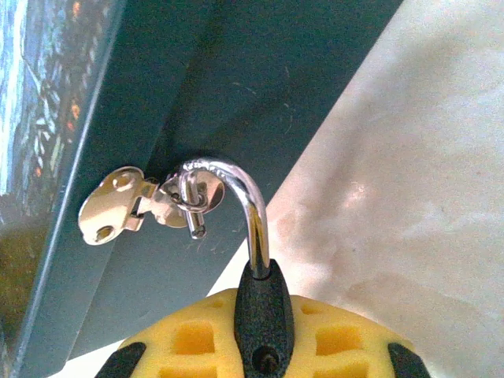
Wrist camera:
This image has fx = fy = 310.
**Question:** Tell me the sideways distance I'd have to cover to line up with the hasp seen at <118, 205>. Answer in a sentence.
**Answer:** It's 3 cm to the left.

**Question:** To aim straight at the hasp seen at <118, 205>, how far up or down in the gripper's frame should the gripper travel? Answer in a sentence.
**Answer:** You need 4 cm up.

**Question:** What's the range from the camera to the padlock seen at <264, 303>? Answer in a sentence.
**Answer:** Its depth is about 8 cm.

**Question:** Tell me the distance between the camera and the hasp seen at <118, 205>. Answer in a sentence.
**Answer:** It's roughly 8 cm from the lens.

